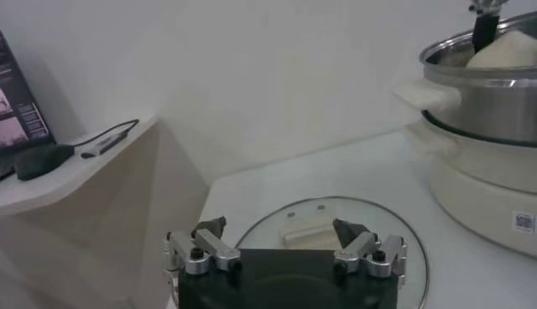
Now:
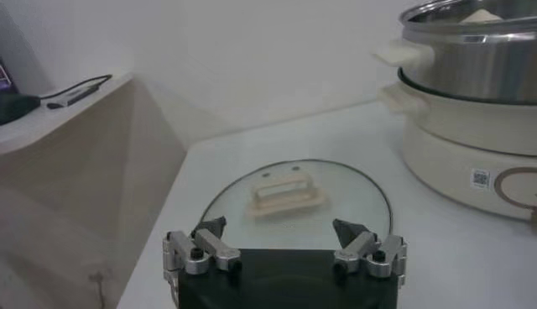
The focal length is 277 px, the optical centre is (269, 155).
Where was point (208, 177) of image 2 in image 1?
[232, 216]
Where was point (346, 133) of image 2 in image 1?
[370, 166]
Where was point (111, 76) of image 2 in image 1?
[138, 121]
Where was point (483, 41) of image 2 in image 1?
[510, 85]
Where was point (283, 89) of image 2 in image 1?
[302, 124]
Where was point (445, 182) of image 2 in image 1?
[483, 223]
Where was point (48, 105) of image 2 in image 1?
[82, 155]
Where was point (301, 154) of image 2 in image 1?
[325, 191]
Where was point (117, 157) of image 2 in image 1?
[143, 195]
